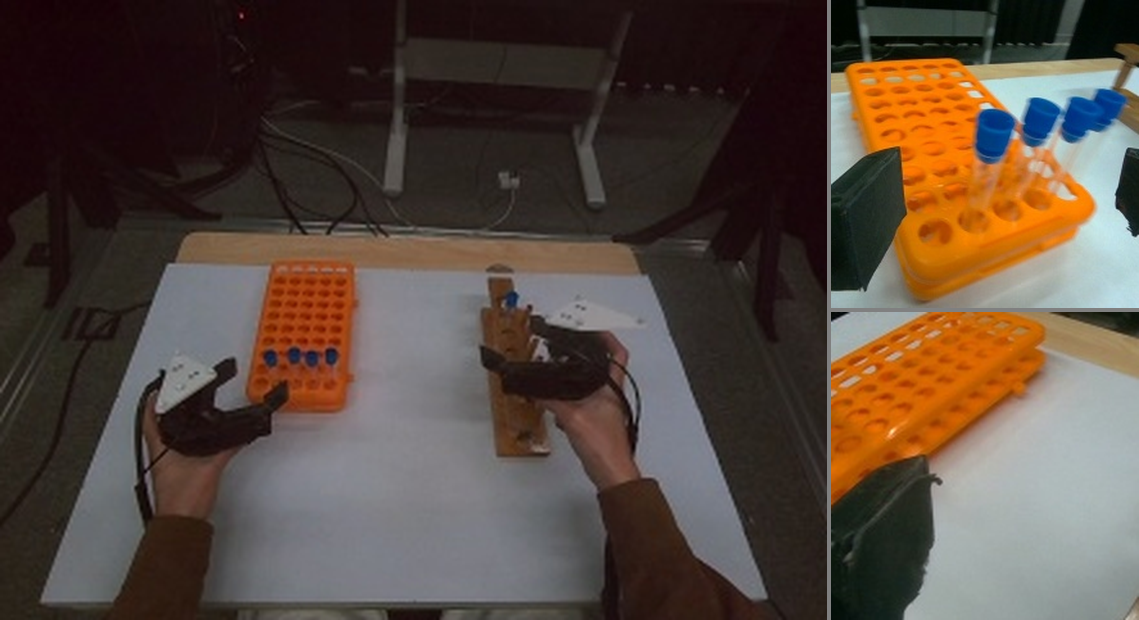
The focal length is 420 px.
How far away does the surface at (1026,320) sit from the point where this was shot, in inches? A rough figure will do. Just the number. 15
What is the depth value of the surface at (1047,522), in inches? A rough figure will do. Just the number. 11
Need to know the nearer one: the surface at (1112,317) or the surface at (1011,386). surface at (1011,386)
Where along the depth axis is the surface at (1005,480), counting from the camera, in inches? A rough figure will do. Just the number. 12
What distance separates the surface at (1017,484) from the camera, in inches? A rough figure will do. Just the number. 12
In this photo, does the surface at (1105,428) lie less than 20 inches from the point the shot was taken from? Yep
